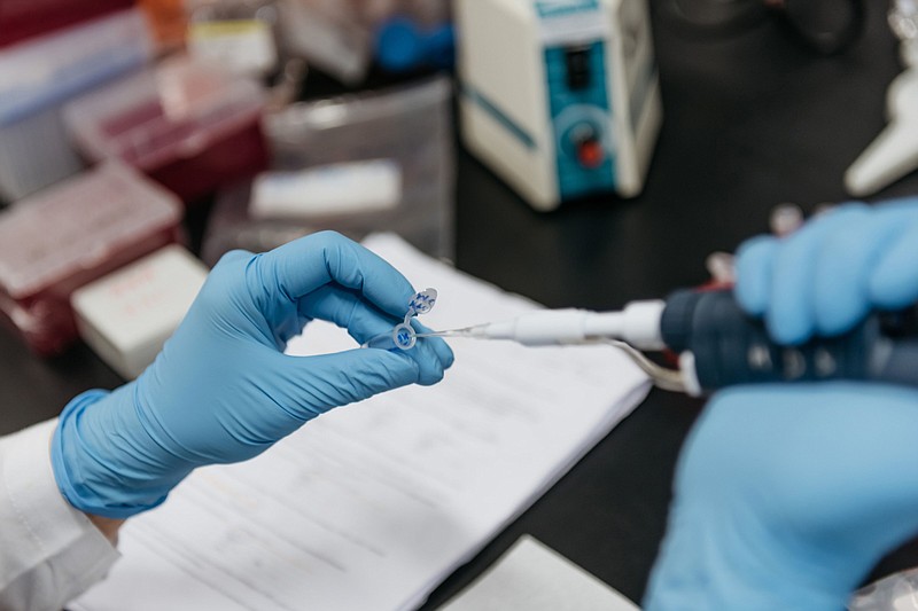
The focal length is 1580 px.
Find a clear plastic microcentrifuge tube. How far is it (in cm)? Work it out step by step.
Pixel: (405, 327)
Endpoints: (382, 349), (436, 291)
Size in the image = sqrt((436 - 382)^2 + (349 - 291)^2) = 79 px
Actual size ≈ 3.1 cm
Distance from the camera = focal length * actual size / size in the image = 1580 * 3.1 / 79 = 62.0 cm
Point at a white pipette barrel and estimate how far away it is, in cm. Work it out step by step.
Pixel: (580, 327)
Endpoints: (467, 331), (658, 322)
Size in the image = sqrt((658 - 467)^2 + (331 - 322)^2) = 191 px
Actual size ≈ 7.3 cm
Distance from the camera = focal length * actual size / size in the image = 1580 * 7.3 / 191 = 60.4 cm
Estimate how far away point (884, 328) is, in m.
0.564
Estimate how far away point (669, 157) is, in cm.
88.2
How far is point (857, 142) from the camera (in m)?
0.879
